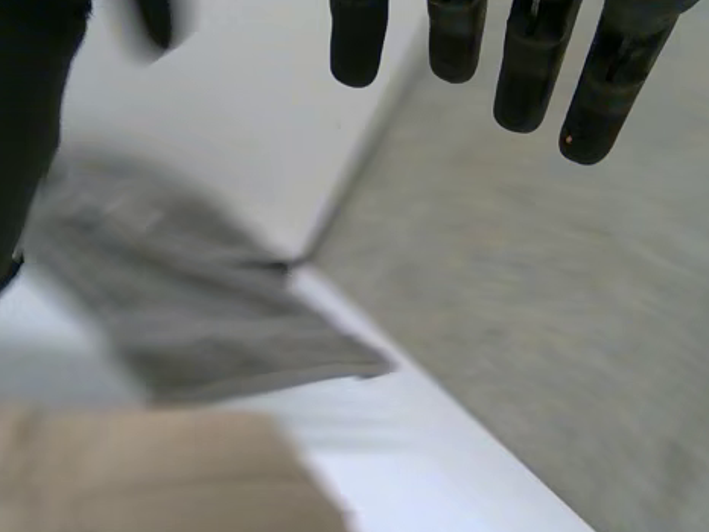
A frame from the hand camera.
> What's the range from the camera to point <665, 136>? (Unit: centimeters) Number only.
65.6
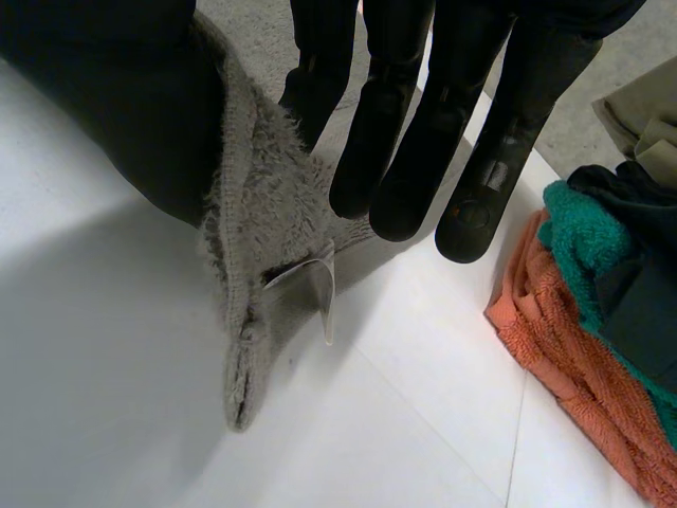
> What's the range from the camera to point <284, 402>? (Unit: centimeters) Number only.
15.5
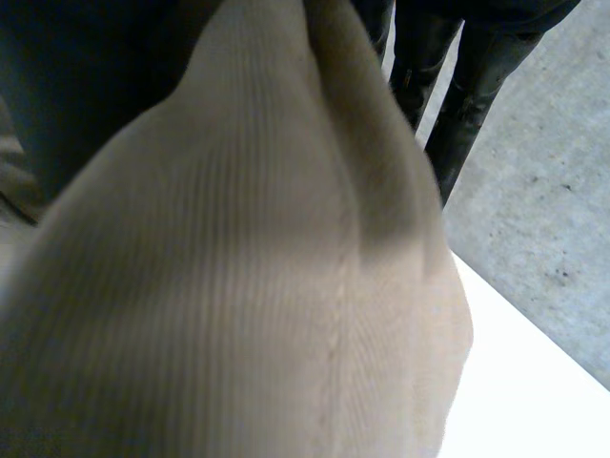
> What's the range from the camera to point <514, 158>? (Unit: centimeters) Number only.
54.0
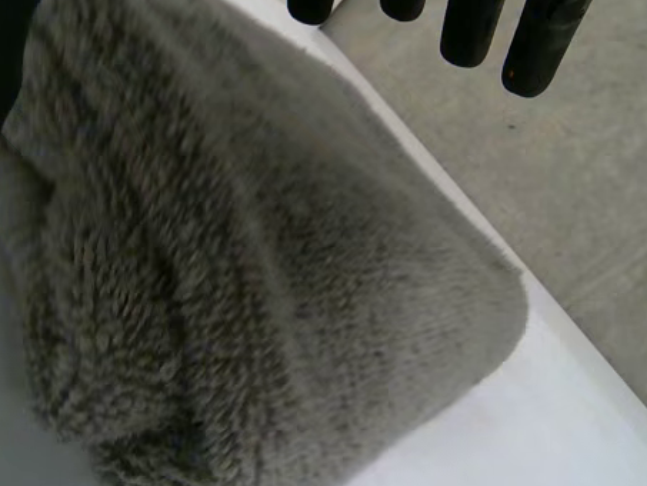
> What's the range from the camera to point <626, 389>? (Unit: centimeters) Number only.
60.2
